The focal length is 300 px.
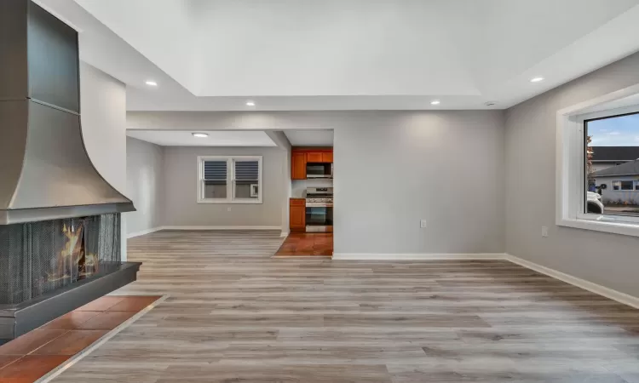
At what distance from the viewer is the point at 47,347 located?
79.4 inches

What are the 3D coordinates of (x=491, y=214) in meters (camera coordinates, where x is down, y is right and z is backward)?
(0.34, 2.55, -4.42)

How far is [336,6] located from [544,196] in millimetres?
3345

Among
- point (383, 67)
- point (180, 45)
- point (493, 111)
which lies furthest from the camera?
point (493, 111)

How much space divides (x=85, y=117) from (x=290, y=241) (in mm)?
4137

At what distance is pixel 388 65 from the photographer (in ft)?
11.4

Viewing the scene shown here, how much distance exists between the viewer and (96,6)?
195 centimetres

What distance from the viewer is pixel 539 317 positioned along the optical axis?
244 cm

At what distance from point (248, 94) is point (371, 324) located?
2829 mm

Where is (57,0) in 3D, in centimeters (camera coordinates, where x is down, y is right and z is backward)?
(-115, -157, -179)

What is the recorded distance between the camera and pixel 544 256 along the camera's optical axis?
12.2 ft

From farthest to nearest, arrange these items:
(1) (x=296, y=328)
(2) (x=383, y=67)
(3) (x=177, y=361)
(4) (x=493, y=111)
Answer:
1. (4) (x=493, y=111)
2. (2) (x=383, y=67)
3. (1) (x=296, y=328)
4. (3) (x=177, y=361)

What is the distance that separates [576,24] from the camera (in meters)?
2.28

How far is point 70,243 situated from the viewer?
2.08 m

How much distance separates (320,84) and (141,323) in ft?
9.69

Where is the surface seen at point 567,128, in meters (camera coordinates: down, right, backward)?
(-0.72, 2.82, -3.38)

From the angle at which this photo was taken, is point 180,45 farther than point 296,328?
Yes

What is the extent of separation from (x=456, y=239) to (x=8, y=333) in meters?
4.66

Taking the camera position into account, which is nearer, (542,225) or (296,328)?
(296,328)

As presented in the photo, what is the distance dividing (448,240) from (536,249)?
3.48 feet

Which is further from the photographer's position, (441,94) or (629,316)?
(441,94)

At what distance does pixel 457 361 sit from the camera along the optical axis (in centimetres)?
185

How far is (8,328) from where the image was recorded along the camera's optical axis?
156 cm
